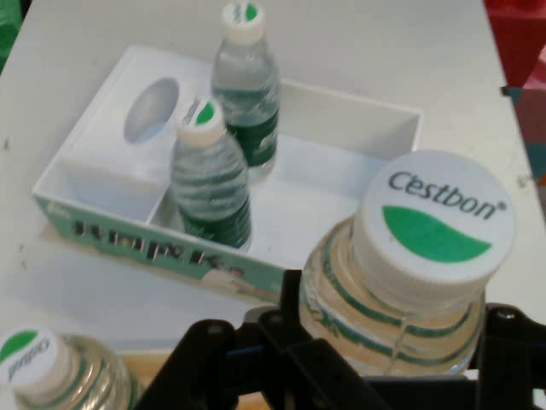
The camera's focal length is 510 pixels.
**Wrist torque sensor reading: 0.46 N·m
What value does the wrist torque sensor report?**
0.46 N·m

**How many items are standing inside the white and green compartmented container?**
Two items are standing inside the container.

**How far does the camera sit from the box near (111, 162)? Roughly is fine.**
18 inches

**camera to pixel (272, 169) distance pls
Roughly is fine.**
21 inches

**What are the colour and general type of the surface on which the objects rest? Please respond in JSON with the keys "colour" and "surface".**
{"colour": "white", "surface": "tabletop"}

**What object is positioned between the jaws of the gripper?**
A Cestbon water bottle

